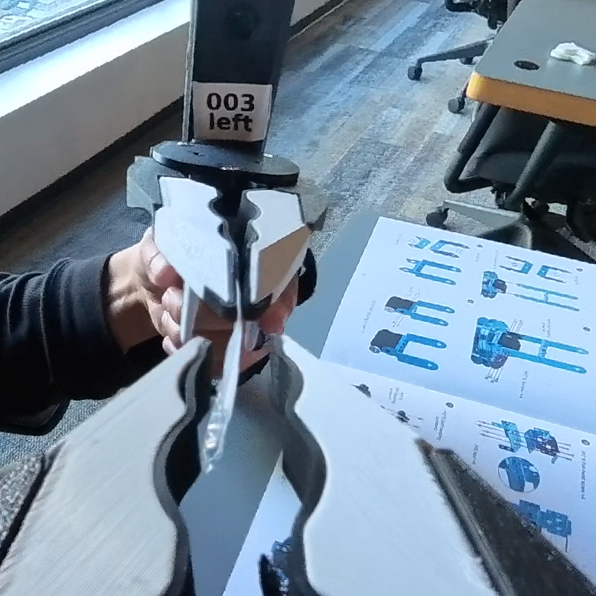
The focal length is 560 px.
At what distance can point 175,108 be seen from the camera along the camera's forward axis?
2550 millimetres

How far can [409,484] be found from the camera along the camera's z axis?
85 mm

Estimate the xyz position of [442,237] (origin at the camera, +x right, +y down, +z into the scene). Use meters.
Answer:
(0.129, -0.048, 0.542)

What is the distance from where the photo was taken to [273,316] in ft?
0.851

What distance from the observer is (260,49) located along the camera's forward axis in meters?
0.281

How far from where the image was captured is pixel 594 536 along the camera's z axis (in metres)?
0.310

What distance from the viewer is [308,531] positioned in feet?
0.246

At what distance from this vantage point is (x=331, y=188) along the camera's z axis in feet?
7.067

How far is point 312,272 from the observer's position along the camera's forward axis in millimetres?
283

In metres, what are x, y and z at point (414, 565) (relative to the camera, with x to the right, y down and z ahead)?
(0.015, 0.036, 0.071)

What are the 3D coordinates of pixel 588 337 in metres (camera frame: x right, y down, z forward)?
(0.212, 0.035, 0.433)

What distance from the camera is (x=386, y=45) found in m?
3.414
